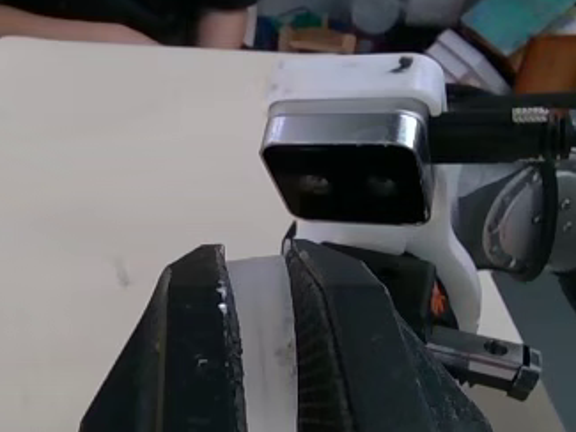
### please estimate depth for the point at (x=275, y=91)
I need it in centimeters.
~18.4 centimeters

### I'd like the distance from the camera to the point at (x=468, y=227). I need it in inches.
~11.7 inches

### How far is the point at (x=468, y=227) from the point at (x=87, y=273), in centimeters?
~22.5 centimeters

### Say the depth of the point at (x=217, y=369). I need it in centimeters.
~6.7 centimeters

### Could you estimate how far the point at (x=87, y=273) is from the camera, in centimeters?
~41.0 centimeters

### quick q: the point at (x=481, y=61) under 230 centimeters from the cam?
yes

